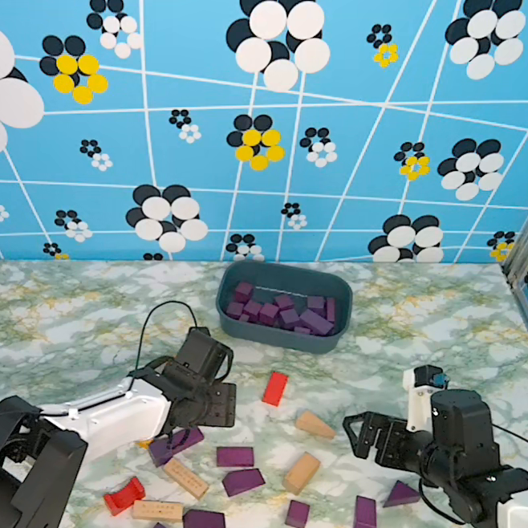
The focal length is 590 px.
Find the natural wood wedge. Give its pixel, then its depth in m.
(308, 421), 0.977 m
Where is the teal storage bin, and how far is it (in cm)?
(289, 308), 112.3 cm
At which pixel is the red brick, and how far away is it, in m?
(275, 385), 1.044 m
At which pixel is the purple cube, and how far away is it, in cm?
(298, 513), 88.0 cm
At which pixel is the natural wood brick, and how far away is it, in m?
(304, 469), 0.929 m
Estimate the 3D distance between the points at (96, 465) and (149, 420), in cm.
34.5
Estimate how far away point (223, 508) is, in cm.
91.0
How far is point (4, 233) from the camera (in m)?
1.200
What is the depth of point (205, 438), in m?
0.977
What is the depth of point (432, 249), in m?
1.238
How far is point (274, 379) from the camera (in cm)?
104.8
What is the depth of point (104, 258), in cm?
124.4
